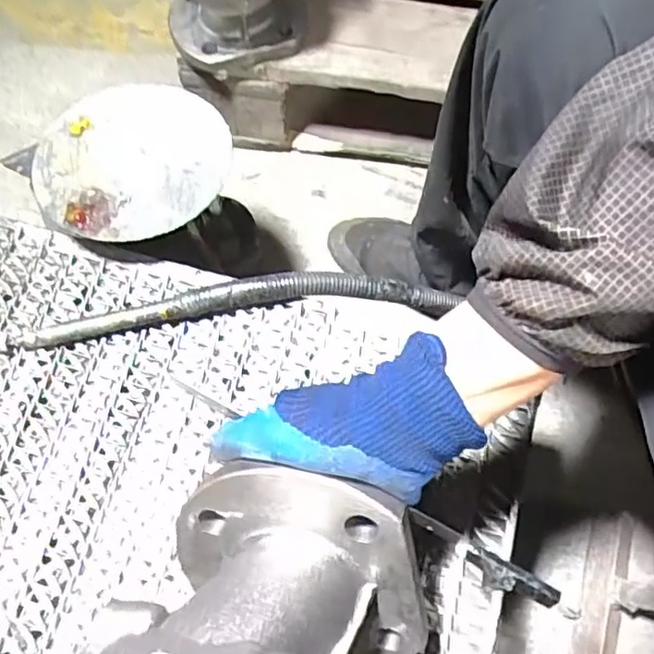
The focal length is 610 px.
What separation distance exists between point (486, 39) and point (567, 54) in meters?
0.044

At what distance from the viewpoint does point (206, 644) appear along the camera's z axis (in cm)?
26.7

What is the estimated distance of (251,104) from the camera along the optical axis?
28.96 inches

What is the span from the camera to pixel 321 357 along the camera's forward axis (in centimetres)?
49.4

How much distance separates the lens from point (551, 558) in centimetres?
62.6

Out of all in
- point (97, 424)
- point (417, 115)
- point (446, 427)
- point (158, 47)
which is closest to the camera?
point (446, 427)

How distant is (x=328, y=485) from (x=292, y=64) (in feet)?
1.727

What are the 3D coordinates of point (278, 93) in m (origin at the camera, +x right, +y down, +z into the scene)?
(-0.057, -0.272, 0.718)

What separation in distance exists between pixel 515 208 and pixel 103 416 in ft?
1.154

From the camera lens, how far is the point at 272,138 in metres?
0.784

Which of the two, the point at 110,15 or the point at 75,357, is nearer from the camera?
the point at 75,357

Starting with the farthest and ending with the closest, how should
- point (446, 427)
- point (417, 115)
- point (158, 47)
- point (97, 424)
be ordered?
point (158, 47) > point (417, 115) > point (97, 424) > point (446, 427)

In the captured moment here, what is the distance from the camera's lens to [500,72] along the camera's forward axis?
0.309 m

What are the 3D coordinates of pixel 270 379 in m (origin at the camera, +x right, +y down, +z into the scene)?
(-0.045, 0.041, 0.486)

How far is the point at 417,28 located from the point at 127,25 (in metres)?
0.435

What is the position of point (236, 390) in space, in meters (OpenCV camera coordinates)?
(-0.071, 0.050, 0.483)

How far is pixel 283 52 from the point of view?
669 millimetres

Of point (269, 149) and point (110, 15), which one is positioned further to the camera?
point (110, 15)

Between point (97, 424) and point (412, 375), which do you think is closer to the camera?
point (412, 375)

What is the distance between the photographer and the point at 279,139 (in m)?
0.788

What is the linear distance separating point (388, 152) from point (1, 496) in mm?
587

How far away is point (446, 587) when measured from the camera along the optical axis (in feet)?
1.387

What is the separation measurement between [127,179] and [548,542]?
53.8 centimetres
